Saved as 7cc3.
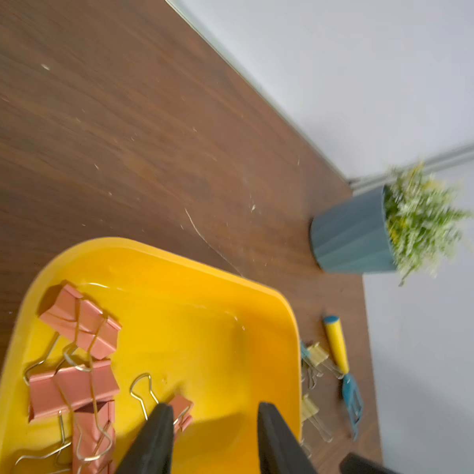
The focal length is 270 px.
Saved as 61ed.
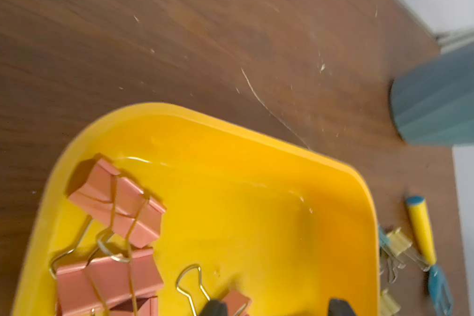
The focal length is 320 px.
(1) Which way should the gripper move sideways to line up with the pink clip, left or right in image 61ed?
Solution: left
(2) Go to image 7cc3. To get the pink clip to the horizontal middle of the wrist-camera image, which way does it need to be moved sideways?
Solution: right
